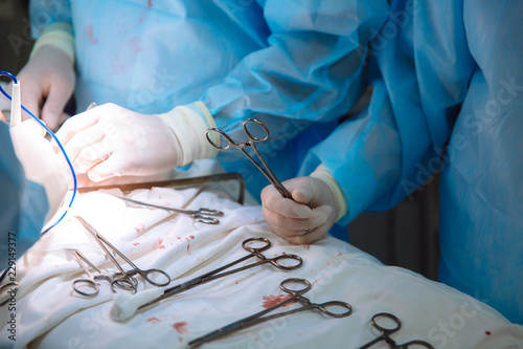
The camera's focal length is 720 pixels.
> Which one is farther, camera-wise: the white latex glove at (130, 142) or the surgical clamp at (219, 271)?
The white latex glove.
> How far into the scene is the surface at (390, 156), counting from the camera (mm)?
1113 mm.
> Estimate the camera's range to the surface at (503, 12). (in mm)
912 mm.
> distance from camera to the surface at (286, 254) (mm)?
909 mm.
